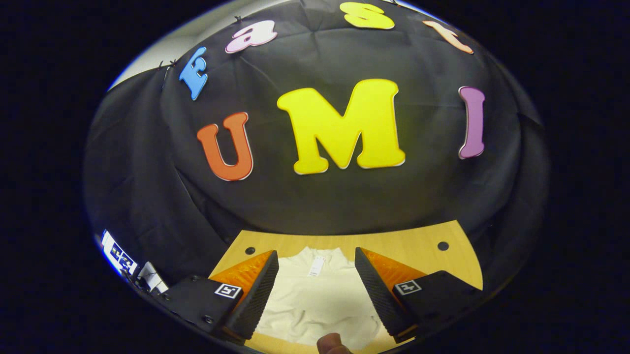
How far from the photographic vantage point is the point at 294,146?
49.6cm

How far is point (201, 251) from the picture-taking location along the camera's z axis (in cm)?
67.2

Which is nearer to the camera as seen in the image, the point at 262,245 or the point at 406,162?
the point at 406,162

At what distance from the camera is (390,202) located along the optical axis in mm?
539

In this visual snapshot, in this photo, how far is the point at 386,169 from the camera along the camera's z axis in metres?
0.476

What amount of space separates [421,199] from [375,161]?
0.275 m

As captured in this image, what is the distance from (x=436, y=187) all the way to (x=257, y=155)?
686mm

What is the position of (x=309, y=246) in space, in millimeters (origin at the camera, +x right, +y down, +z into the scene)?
(-27, 323, 632)

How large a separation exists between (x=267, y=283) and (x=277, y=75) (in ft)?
1.854

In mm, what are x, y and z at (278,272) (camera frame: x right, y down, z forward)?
(-143, 399, 497)

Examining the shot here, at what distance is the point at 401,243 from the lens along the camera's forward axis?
0.544m

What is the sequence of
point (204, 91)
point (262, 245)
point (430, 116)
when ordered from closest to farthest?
point (430, 116)
point (204, 91)
point (262, 245)

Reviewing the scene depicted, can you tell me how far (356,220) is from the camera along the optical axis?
0.612 m

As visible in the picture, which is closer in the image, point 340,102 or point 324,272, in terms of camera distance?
point 340,102

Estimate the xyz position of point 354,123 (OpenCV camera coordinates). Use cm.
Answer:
(11.2, -19.3, 42.2)

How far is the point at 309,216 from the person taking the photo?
2.096 feet

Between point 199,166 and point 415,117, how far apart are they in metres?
0.921

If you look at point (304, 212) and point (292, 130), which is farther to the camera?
point (304, 212)

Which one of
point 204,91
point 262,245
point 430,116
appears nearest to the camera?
point 430,116

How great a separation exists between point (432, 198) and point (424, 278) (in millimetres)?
584

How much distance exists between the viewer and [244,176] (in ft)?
1.944

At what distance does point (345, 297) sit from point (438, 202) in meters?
0.542

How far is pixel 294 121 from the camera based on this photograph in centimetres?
45.4
